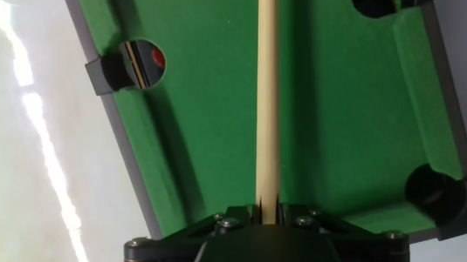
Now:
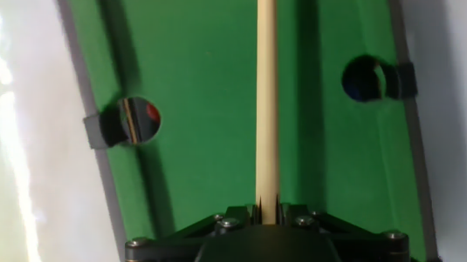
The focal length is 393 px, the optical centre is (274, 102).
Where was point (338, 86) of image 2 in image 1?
[347, 5]
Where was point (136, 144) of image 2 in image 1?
[144, 89]
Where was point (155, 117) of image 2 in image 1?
[160, 61]
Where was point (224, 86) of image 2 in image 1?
[227, 18]
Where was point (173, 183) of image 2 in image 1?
[186, 126]
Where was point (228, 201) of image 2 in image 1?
[244, 140]
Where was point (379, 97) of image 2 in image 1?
[394, 11]
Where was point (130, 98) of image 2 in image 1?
[132, 41]
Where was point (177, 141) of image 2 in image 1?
[185, 82]
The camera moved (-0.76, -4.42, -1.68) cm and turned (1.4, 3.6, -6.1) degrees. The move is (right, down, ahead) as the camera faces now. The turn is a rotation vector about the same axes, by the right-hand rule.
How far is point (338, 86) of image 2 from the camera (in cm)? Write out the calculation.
In image 1: (347, 5)
Lens distortion: small
Corrected for the turn = (347, 5) rotated by (-1.4, -3.6, 6.1) degrees = (331, 23)
Shift in y = 23 - 86 = -63 px
Pixels from centre = 23 - 102 = -79 px
Depth = (focal length * move down - pixels from centre * move ahead) / shift = (393 * (-4.42) - (-79) * (-1.68)) / (-63) = (-1737.06 - 132.72) / (-63) = -1869.78 / (-63) = 29.7 cm
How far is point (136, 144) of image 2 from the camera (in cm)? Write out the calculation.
In image 1: (144, 89)
Lens distortion: small
Corrected for the turn = (144, 89) rotated by (-1.4, -3.6, 6.1) degrees = (118, 83)
Shift in y = 83 - 144 = -61 px
Pixels from centre = 83 - 102 = -19 px
Depth = (focal length * move down - pixels from centre * move ahead) / shift = (393 * (-4.42) - (-19) * (-1.68)) / (-61) = (-1737.06 - 31.92) / (-61) = -1768.98 / (-61) = 29.0 cm
